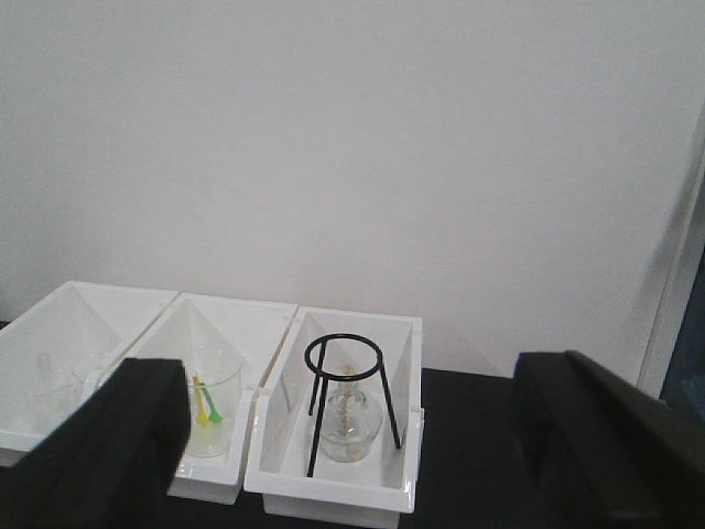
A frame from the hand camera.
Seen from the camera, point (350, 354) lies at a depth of 24 in.
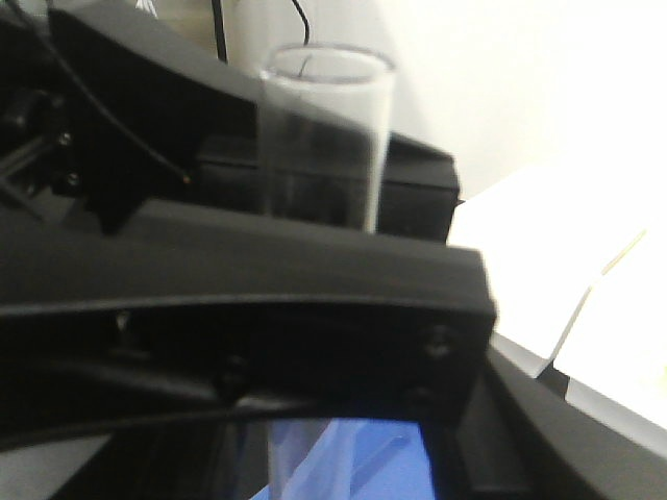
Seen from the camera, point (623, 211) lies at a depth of 23 in.
